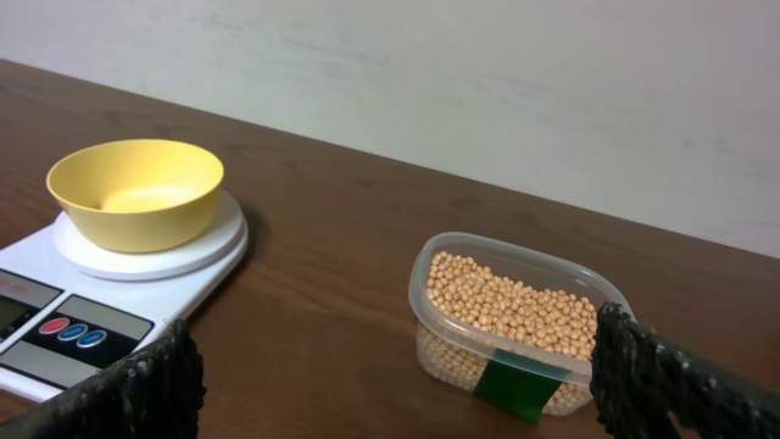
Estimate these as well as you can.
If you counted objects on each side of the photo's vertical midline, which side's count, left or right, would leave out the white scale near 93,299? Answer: Right
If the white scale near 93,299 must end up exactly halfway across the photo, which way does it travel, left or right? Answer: Right
